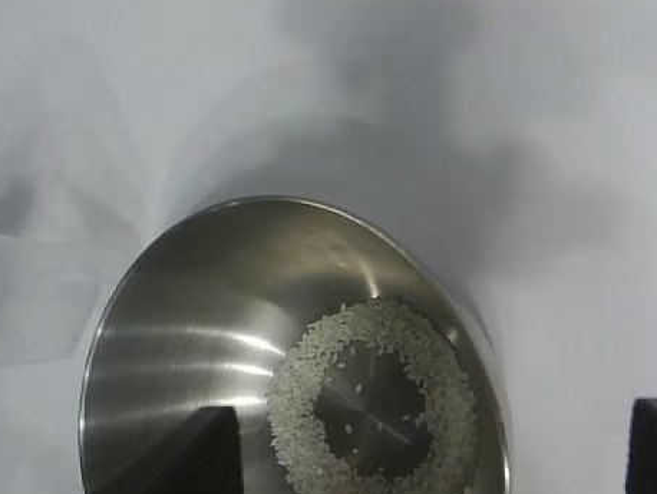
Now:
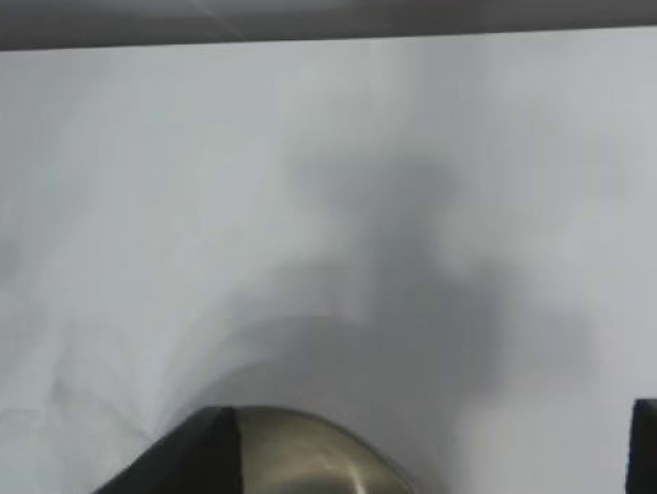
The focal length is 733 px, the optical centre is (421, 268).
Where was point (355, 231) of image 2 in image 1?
[362, 17]
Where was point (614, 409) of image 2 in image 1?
[639, 202]
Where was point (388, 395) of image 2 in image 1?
[401, 193]
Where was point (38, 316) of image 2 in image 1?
[30, 117]
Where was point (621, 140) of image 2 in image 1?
out of view
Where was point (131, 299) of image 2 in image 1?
[126, 97]
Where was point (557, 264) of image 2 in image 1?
[585, 48]
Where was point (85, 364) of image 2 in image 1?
[85, 165]
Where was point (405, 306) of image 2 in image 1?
[418, 99]
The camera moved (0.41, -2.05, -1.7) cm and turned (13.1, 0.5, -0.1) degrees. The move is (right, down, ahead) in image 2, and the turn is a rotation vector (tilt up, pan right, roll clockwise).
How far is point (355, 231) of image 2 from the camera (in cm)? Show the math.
Match in image 1: (362, 17)
Lens distortion: small
Corrected for the turn = (362, 17) rotated by (-13.1, -0.5, 0.1) degrees = (359, 193)
Shift in y = 193 − 231 = -38 px
Pixels from centre = 193 − 268 = -75 px
Depth = (focal length × move down − pixels from centre × move ahead) / shift = (733 × (-2.05) − (-75) × (-1.7)) / (-38) = (-1502.65 − 127.5) / (-38) = -1630.15 / (-38) = 42.9 cm
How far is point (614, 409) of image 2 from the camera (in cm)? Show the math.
Match in image 1: (639, 202)
Lens distortion: small
Corrected for the turn = (639, 202) rotated by (-13.1, -0.5, 0.1) degrees = (633, 371)
Shift in y = 371 − 409 = -38 px
Pixels from centre = 371 − 268 = 103 px
Depth = (focal length × move down − pixels from centre × move ahead) / shift = (733 × (-2.05) − 103 × (-1.7)) / (-38) = (-1502.65 − (-175.1)) / (-38) = -1327.55 / (-38) = 34.9 cm
